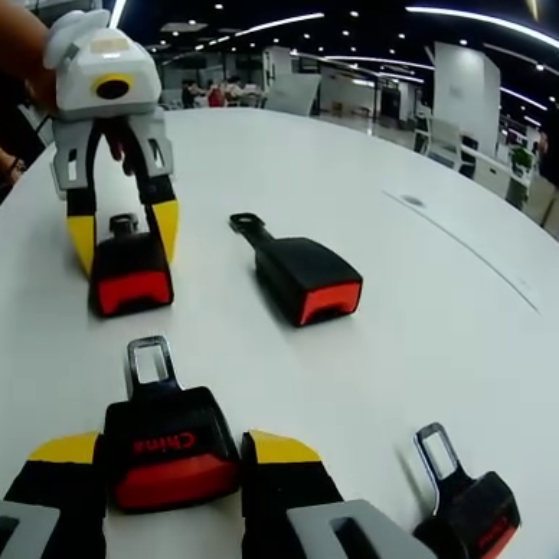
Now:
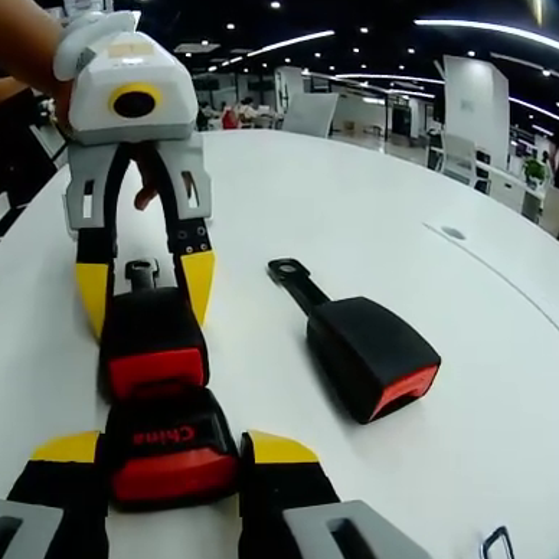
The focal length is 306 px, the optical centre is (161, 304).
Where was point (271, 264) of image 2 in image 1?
[232, 217]
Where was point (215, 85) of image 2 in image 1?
[202, 64]
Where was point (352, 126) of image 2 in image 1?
[340, 106]
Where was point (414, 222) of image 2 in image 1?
[377, 190]
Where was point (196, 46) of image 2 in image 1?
[184, 25]
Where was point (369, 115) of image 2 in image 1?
[358, 97]
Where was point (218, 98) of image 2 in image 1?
[205, 76]
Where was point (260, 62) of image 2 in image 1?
[247, 42]
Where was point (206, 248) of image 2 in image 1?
[172, 198]
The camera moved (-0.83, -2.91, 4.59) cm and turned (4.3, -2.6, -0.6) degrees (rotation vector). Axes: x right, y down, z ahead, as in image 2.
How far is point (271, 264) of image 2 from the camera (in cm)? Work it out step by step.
Same point in image 1: (232, 217)
Lens distortion: too large to triangulate
Estimated depth ≈ 23.9 cm
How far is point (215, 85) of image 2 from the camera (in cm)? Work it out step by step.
Same point in image 1: (202, 64)
Lens distortion: too large to triangulate
Estimated depth ≈ 550.7 cm
